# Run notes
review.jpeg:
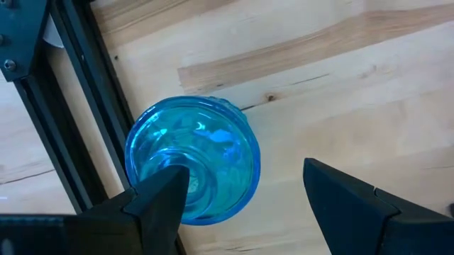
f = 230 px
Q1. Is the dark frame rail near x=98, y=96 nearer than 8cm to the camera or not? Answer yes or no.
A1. no

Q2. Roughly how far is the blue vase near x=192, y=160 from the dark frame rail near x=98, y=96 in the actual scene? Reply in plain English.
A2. Somewhere around 11.7cm.

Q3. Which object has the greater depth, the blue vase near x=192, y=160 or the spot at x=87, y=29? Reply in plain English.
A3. The spot at x=87, y=29.

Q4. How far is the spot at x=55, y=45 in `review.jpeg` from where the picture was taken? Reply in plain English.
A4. That's 18.5cm.

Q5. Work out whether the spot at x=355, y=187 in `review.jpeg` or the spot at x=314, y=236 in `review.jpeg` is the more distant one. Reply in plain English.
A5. The spot at x=314, y=236 in `review.jpeg` is deeper.

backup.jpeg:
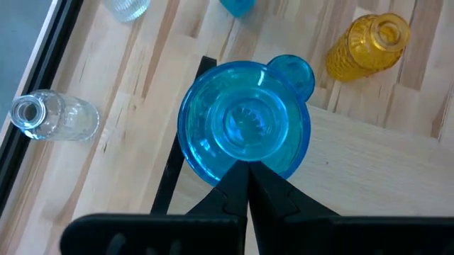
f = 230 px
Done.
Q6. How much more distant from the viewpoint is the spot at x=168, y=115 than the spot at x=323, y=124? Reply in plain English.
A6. Just about 14.4cm.

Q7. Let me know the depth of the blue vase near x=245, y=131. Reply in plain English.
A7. 12.0cm, roughly.

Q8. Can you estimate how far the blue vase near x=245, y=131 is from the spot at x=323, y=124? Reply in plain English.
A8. They're about 10.8cm apart.

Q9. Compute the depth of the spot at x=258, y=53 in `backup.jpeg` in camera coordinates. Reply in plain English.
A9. The depth is 35.3cm.

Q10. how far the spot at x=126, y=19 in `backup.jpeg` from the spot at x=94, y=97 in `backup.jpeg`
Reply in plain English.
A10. Looks like 12.8cm.

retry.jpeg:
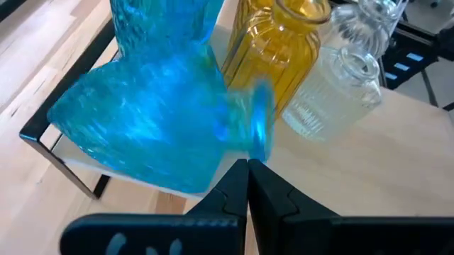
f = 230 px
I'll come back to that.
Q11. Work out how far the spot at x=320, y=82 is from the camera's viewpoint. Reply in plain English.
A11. It's roughly 17.6cm from the lens.

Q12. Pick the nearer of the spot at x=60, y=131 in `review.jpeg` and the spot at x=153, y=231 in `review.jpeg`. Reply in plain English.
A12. The spot at x=153, y=231 in `review.jpeg` is closest.

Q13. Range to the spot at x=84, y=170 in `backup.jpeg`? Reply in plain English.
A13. That's 33.2cm.

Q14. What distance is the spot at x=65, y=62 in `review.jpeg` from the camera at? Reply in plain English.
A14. The depth is 18.7cm.

